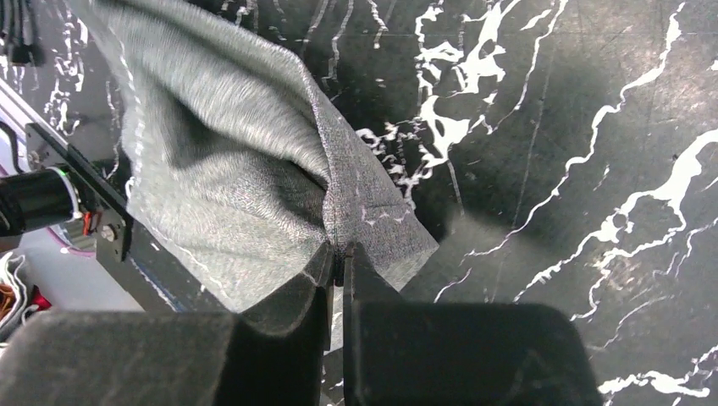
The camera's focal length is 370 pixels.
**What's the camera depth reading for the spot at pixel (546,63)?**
about 16.1 centimetres

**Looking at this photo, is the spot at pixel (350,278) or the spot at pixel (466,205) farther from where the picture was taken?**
the spot at pixel (466,205)

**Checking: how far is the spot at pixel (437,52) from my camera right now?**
about 18.3 centimetres

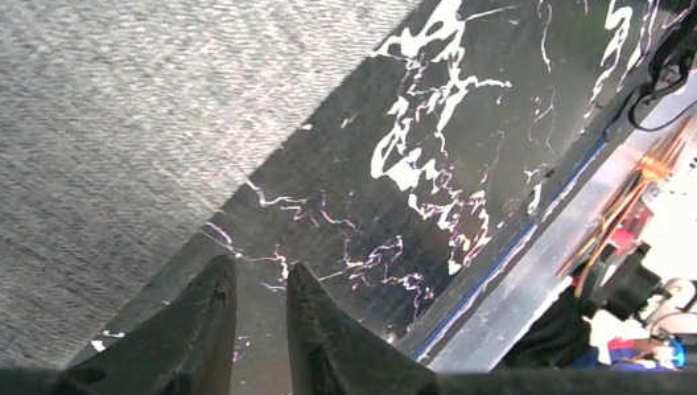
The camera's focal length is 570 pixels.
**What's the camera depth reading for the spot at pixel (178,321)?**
about 9.4 centimetres

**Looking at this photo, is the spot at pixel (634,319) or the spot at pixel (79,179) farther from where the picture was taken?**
the spot at pixel (634,319)

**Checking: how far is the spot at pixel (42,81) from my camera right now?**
about 9.7 centimetres

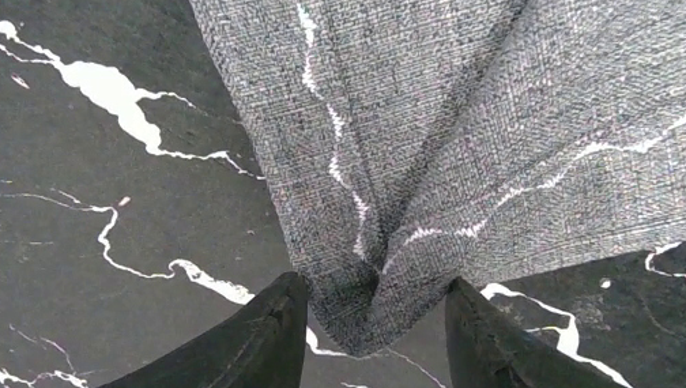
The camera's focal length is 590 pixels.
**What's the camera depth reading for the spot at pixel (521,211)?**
about 14.2 centimetres

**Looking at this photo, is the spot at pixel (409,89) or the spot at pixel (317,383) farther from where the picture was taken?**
the spot at pixel (317,383)

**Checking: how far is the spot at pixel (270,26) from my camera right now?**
about 13.3 centimetres

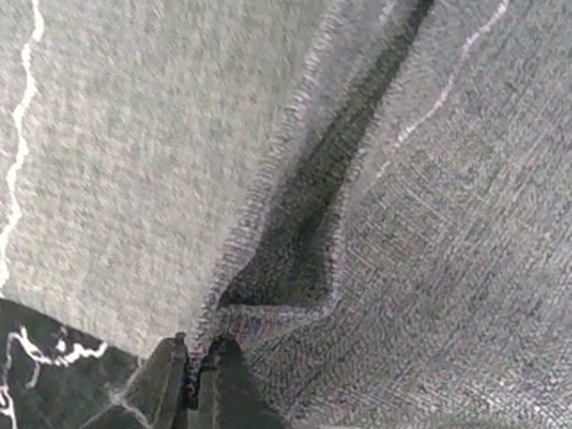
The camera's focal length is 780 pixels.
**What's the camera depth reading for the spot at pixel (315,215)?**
about 20.1 centimetres

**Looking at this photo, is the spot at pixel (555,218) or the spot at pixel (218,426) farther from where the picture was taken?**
the spot at pixel (555,218)

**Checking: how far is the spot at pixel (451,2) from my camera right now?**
about 20.0 centimetres

